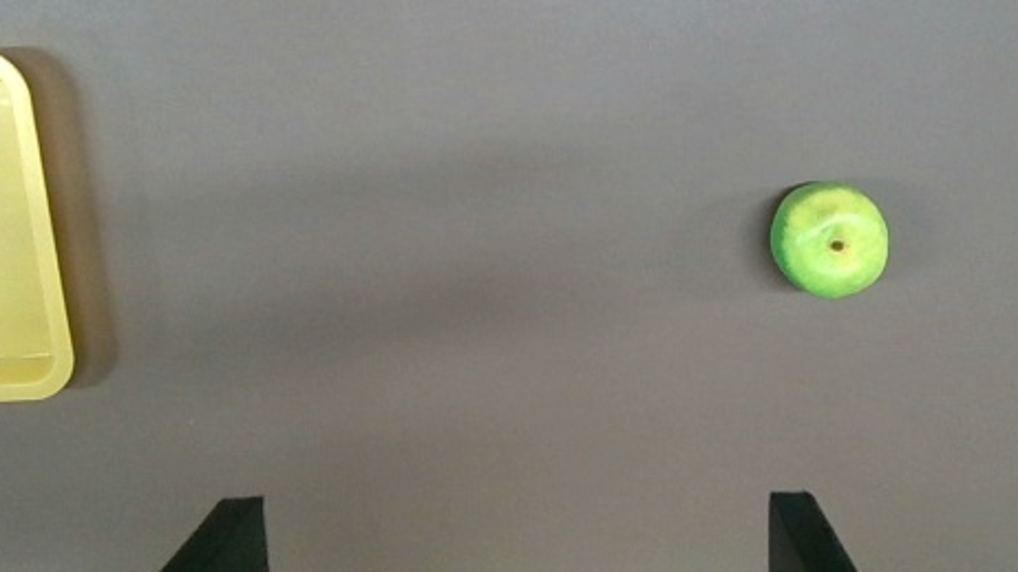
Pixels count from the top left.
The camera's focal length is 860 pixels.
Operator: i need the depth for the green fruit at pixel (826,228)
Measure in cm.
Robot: 57.8 cm
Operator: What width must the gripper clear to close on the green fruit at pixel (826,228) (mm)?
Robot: 77 mm
